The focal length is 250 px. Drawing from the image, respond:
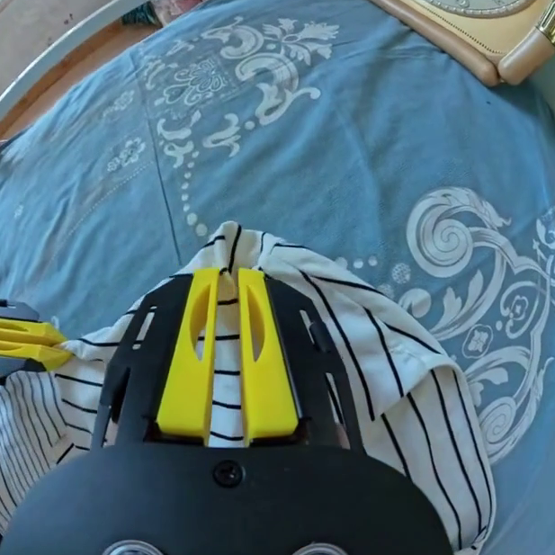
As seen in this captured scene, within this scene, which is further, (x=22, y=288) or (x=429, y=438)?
(x=22, y=288)

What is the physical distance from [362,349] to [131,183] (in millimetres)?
330

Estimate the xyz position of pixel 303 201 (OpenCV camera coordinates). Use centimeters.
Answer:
(2.7, -7.6, 24.8)

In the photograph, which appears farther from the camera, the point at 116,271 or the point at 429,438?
the point at 116,271

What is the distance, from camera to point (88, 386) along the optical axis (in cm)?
21.7

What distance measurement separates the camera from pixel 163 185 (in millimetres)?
273

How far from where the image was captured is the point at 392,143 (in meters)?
0.245

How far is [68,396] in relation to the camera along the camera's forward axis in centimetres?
22.1

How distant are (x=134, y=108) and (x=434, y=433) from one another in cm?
57.8

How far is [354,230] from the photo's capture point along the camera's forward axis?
23.6cm

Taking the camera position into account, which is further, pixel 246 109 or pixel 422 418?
pixel 246 109

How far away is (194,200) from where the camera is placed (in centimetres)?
26.3

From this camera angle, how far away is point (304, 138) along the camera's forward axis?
0.848ft

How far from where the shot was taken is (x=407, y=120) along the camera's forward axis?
248 millimetres

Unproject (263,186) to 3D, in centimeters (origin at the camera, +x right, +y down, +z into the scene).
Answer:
(-1.3, -9.5, 25.5)

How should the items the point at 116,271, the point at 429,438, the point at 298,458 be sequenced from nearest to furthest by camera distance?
the point at 298,458, the point at 429,438, the point at 116,271

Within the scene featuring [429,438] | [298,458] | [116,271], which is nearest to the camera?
[298,458]

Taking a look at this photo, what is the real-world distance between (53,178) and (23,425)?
0.437m

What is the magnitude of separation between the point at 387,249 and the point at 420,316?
6.9cm

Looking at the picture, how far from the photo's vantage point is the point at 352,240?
235 mm

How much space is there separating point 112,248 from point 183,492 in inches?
11.99

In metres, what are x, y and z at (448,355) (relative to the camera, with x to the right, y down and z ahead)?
(0.166, 0.071, 0.207)

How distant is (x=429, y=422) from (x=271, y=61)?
47.4cm
